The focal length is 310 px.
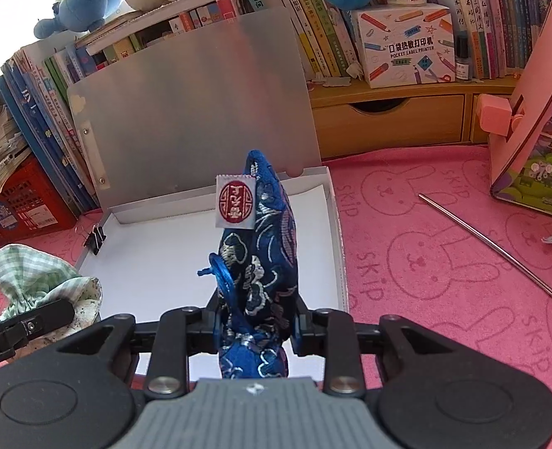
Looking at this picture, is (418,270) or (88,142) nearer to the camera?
(418,270)

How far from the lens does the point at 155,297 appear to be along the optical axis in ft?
0.969

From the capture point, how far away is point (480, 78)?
0.307 meters

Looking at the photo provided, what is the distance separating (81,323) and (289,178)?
0.257m

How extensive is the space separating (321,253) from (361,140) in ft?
0.550

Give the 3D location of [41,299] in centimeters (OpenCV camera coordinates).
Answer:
(-15.9, 5.3, 16.2)

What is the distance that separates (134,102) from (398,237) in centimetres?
34.6

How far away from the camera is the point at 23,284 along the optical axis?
0.533ft

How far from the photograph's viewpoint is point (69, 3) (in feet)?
0.884

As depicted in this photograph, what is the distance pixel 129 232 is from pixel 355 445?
399 mm

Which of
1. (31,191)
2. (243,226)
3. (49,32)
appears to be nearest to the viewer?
(243,226)

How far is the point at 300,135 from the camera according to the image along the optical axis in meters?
0.334

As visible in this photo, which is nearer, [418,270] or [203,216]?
[418,270]

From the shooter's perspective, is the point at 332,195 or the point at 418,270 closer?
the point at 418,270

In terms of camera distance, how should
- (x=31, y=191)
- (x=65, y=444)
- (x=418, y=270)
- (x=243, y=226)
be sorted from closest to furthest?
(x=65, y=444)
(x=243, y=226)
(x=418, y=270)
(x=31, y=191)

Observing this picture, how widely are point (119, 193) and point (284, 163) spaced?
0.234 m

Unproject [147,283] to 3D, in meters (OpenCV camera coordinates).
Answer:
(-0.138, 0.064, 0.310)

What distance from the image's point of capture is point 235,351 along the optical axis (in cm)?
9.9

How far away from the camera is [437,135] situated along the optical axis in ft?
1.153

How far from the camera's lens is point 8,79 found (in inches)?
10.88

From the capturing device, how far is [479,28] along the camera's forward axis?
0.871ft

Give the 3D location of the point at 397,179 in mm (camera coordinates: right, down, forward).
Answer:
(145, -52, 346)

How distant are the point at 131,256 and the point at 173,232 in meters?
0.061
